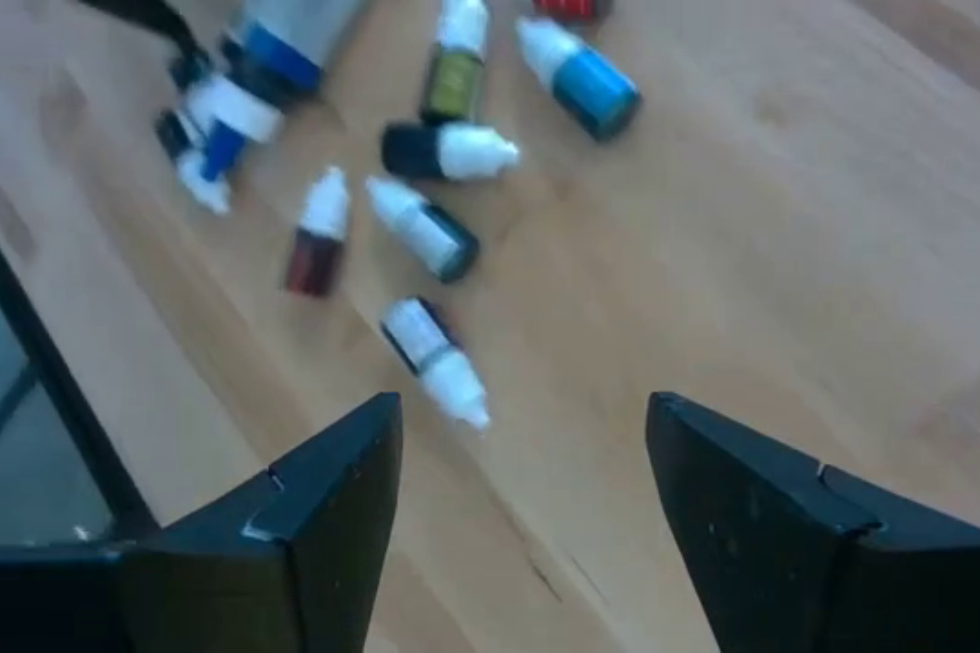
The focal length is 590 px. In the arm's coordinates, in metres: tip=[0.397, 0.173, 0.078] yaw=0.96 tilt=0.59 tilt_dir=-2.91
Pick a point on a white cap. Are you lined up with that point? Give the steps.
White cap: pixel (474, 153)
Spot straight below the gripper: (637, 391)
Gap right in the picture ≈ -0.047 m
Gap up in the picture ≈ 0.076 m
Picture right, in the arm's axes = (cos(yaw), sin(yaw)) = (cos(0.96), sin(0.96)) = (0.574, 0.819)
Picture up, in the arm's axes = (-sin(yaw), cos(yaw)) = (-0.819, 0.574)
Move = gap right × picture right + gap up × picture up = -0.047 × (0.574, 0.819) + 0.076 × (-0.819, 0.574) = (-0.089, 0.005) m
Goal = tip + move = (0.397, 0.173) + (-0.089, 0.005) = (0.308, 0.178) m
Length of the move = √((-0.089)² + 0.005²) = 0.089 m
Lined up (within 0.02 m)? 0.089 ≥ 0.02, so no
